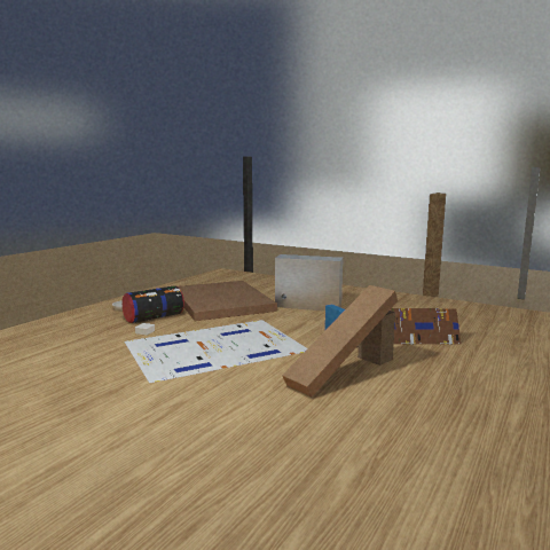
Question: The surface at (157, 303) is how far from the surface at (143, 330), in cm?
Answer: roughly 9.3 cm

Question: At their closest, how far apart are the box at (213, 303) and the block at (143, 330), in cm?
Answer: roughly 9.7 cm

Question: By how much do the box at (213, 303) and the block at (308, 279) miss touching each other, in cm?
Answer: roughly 0.9 cm

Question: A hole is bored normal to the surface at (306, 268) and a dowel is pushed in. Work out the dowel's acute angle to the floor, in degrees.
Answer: roughly 0°

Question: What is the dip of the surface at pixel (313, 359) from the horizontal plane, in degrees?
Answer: roughly 27°

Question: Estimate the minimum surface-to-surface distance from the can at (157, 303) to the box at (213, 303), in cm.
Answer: roughly 1.2 cm

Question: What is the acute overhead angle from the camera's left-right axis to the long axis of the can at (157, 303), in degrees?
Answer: roughly 37°

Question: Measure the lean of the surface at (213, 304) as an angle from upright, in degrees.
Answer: roughly 89°

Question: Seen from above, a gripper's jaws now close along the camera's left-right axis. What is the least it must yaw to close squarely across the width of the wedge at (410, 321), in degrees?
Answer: roughly 89°

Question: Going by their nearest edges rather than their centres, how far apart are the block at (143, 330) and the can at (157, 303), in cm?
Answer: roughly 3.3 cm

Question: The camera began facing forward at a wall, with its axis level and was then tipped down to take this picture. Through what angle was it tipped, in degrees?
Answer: roughly 13°

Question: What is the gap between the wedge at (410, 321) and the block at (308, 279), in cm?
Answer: roughly 18.9 cm

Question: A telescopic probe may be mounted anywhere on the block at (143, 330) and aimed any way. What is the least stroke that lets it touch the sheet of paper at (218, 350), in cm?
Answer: roughly 1.5 cm

